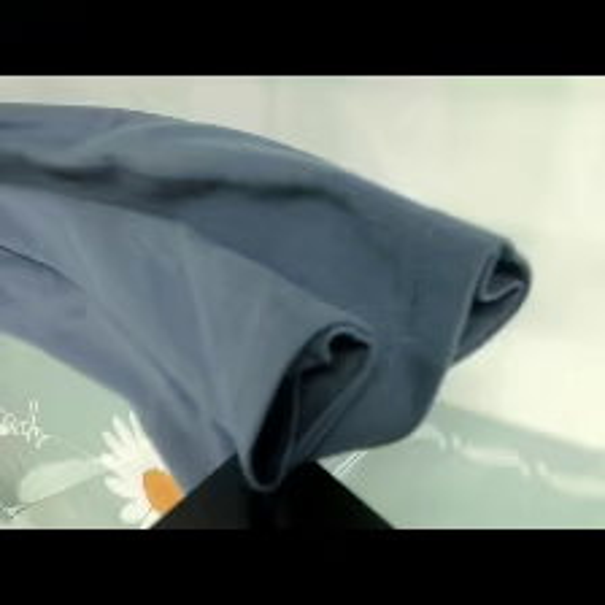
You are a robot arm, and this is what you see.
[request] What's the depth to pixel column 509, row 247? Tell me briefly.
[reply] Pixel column 509, row 247 appears at a camera distance of 0.229m.
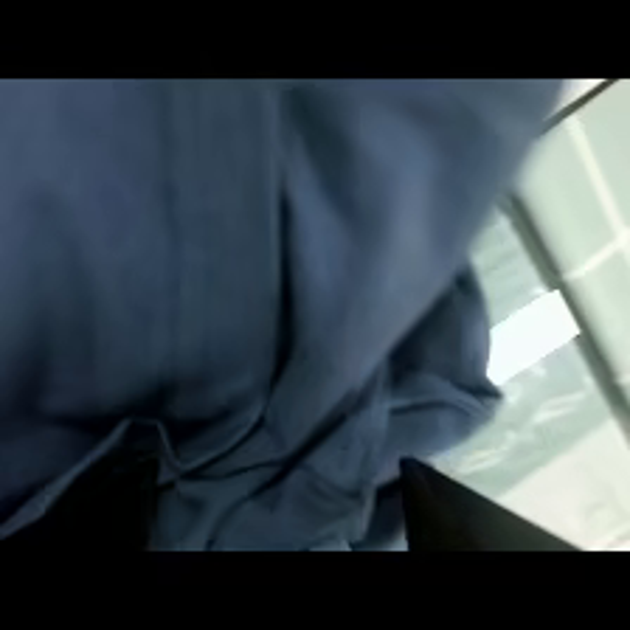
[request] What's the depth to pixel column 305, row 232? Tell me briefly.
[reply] Pixel column 305, row 232 appears at a camera distance of 0.185m.
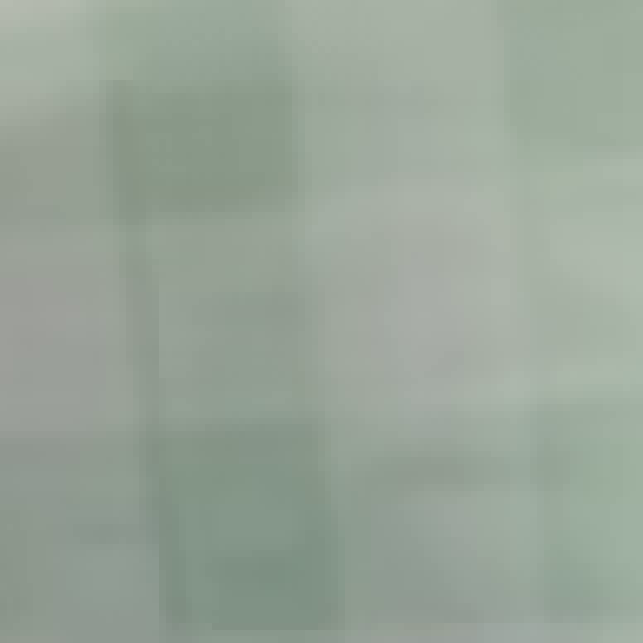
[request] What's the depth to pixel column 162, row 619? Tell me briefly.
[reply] Pixel column 162, row 619 appears at a camera distance of 0.309m.
